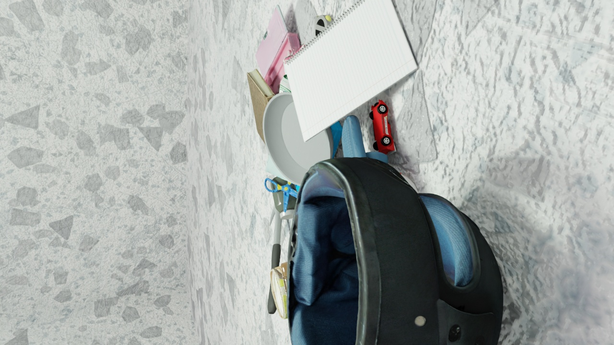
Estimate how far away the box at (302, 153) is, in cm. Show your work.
Opposite edges: (263, 112), (333, 156)
Physical size ≈ 18.5 cm
Apparent size = √((333 − 263)² + (156 − 112)²) = 83 px
Focal length ≈ 440 px
Distance = focal length × physical size / apparent size = 440 × 18.5 / 83 = 98.1 cm
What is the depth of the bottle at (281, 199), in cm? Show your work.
Opposite edges: (281, 178), (281, 219)
Physical size ≈ 10.7 cm
Apparent size = 219 − 178 = 41 px
Distance = focal length × physical size / apparent size = 440 × 10.7 / 41 = 114.8 cm
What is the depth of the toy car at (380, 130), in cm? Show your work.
Opposite edges: (378, 100), (387, 154)
Physical size ≈ 9.2 cm
Apparent size = √((387 − 378)² + (154 − 100)²) = 55 px
Distance = focal length × physical size / apparent size = 440 × 9.2 / 55 = 73.6 cm
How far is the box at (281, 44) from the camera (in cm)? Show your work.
Opposite edges: (277, 5), (274, 93)
Physical size ≈ 23.1 cm
Apparent size = √((277 − 274)² + (93 − 5)²) = 88 px
Distance = focal length × physical size / apparent size = 440 × 23.1 / 88 = 115.5 cm
